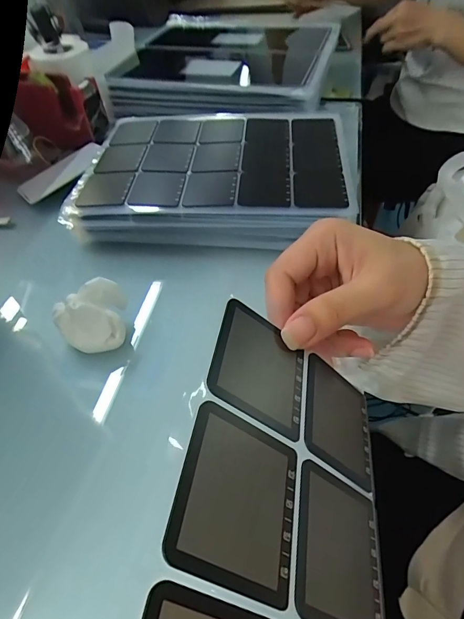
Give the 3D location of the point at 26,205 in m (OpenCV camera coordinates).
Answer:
(-0.239, -0.120, 0.466)

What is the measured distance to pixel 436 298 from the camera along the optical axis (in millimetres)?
226

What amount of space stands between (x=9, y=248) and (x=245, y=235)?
0.933 feet

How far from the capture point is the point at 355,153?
558 millimetres

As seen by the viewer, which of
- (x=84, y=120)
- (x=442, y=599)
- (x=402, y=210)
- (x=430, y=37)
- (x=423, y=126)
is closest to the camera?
(x=442, y=599)

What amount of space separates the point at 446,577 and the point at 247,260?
30.1 centimetres

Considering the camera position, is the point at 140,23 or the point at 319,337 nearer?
the point at 319,337

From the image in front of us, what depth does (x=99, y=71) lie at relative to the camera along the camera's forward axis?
0.600 m

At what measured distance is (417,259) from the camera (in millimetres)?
226

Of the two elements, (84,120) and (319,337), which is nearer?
(319,337)

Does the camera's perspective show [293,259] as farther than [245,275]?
No

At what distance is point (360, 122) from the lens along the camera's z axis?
1.921ft

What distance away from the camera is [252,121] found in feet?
1.572

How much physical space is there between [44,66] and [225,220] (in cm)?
44.5

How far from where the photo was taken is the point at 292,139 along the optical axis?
454 mm

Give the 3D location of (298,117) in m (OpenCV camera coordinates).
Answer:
(0.081, -0.232, 0.484)

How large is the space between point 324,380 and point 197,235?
0.219 meters

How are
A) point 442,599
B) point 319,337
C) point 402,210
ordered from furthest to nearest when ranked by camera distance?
point 402,210 → point 442,599 → point 319,337

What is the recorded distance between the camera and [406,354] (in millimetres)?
252

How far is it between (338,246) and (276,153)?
260mm

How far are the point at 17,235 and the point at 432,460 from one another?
1.599 feet

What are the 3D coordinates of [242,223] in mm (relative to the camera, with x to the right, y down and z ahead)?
(10, -80, 372)

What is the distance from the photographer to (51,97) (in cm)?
51.6
